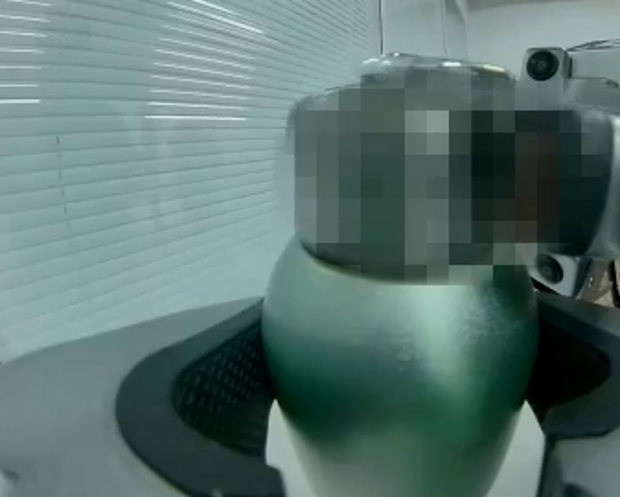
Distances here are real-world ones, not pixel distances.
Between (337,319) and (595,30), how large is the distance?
379.2cm

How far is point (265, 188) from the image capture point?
61.4cm

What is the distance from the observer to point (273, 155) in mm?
608

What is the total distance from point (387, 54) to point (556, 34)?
2726 mm

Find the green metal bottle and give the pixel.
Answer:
(398, 446)

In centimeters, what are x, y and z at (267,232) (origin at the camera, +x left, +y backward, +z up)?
(9.4, -63.9, 3.3)

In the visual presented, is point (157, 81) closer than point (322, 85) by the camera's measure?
Yes

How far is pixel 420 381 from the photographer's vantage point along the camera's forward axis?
0.076 meters

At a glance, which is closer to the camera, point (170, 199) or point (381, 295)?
point (381, 295)

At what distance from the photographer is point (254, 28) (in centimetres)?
48.0

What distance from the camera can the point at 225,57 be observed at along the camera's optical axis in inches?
18.14

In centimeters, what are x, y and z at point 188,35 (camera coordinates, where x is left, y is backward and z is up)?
(23.6, -39.8, 34.4)

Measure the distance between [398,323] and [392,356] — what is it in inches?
0.42

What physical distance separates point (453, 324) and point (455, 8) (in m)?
2.887

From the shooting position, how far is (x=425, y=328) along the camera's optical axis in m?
0.072

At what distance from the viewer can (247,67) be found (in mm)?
501

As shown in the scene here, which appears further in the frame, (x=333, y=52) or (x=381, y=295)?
(x=333, y=52)

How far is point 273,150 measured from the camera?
23.81 inches
